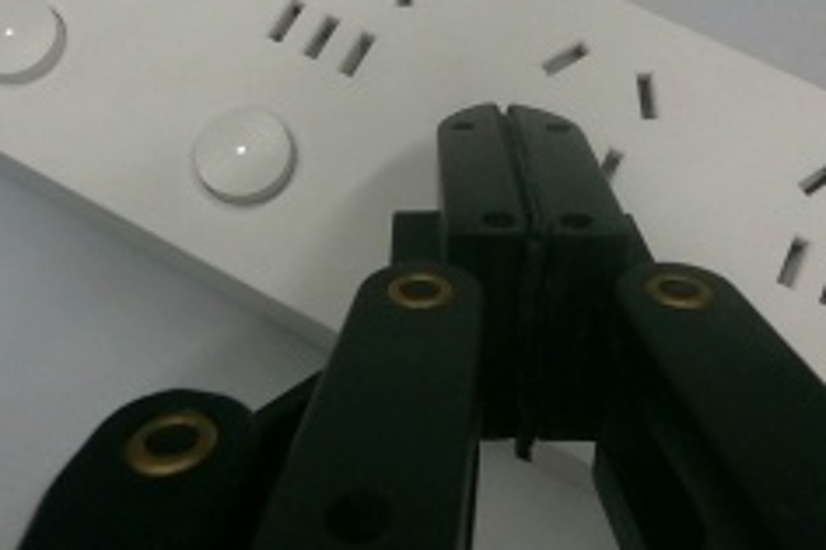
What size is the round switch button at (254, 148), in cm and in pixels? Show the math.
Physical span ≈ 1.4 cm
Edge pixels: (210, 193), (280, 124)
Span in the image = sqrt((280 - 210)^2 + (193 - 124)^2) = 98 px
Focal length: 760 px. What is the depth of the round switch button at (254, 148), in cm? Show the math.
Distance from the camera = focal length * physical span / span in the image = 760 * 1.4 / 98 = 10.9 cm
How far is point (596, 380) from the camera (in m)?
0.08
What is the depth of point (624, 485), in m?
0.08
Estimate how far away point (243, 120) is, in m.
0.11
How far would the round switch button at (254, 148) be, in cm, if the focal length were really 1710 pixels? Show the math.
Distance from the camera = focal length * physical span / span in the image = 1710 * 1.4 / 98 = 24.4 cm
